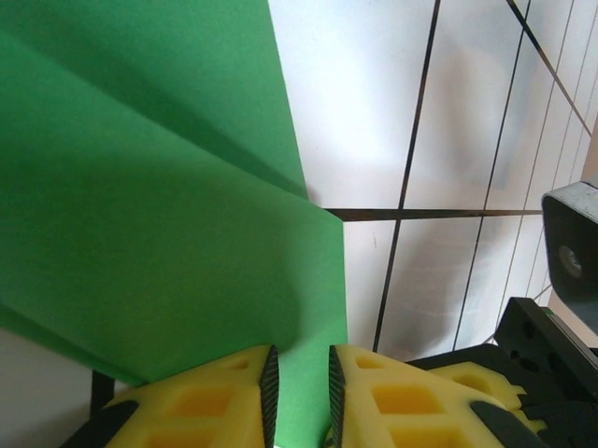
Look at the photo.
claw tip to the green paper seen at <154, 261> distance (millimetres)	47
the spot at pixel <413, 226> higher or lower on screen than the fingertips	higher
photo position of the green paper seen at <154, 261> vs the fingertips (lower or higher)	higher
